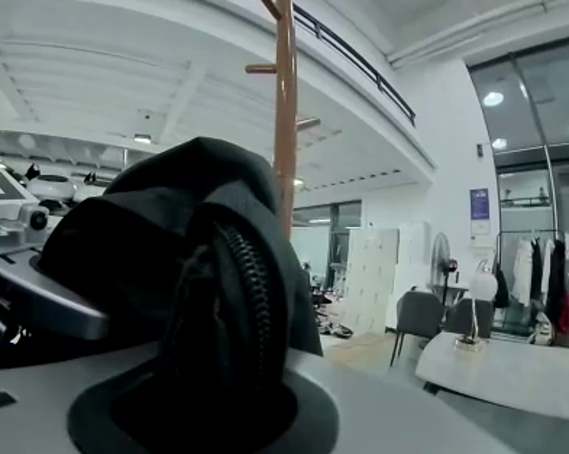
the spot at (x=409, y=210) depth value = 4.1 metres
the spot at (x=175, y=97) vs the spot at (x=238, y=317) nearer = The spot at (x=238, y=317)
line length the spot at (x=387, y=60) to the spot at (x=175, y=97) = 4.3 metres
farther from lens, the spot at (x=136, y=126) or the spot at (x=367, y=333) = The spot at (x=367, y=333)
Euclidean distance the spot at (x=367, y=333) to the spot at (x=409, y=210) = 2.3 metres
